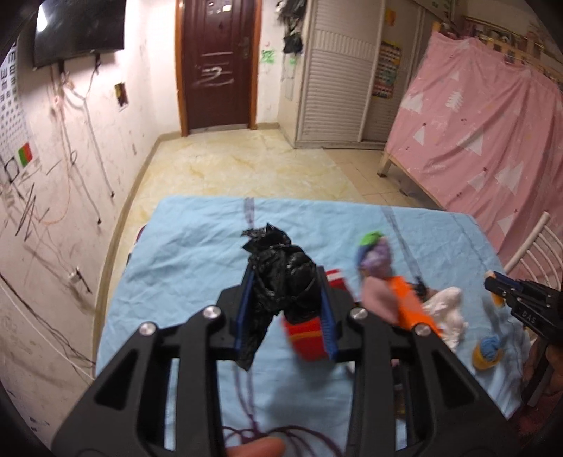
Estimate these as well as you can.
Query: How far does the blue sheet @ (183, 253) lie from the point of view of this shot?
Result: I'd say 22.0 centimetres.
Query: Along the viewing direction, how far away is the black bag @ (282, 281)?
Result: The camera is 10.3 centimetres from the black bag @ (282, 281).
Query: From where this photo was taken, how far away is the point at (172, 253)?
Result: Depth: 21.7 centimetres.
